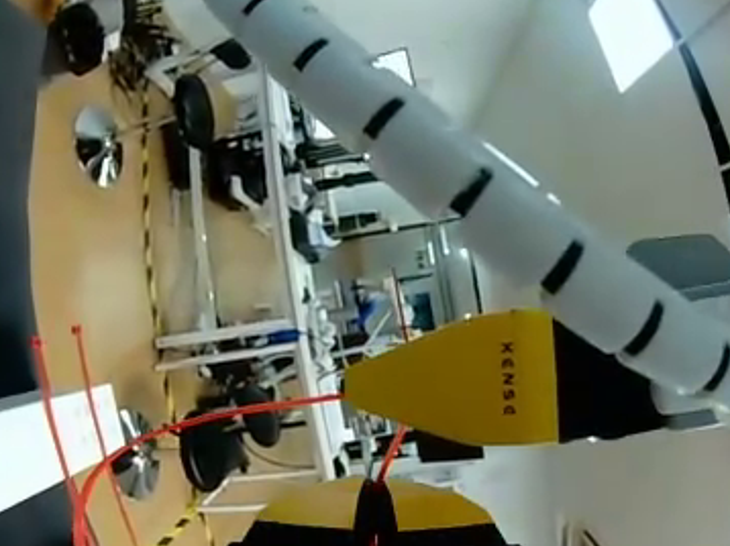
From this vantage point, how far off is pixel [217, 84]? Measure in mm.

Somewhere near 3255 mm.

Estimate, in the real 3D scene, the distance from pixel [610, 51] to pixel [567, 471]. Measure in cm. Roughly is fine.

That's roughly 373 cm.

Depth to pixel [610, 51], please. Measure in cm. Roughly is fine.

I'd say 196 cm.

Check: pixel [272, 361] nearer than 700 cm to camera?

yes

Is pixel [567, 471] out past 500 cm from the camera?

no

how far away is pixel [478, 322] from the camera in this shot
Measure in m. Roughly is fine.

Estimated at 0.08 m.

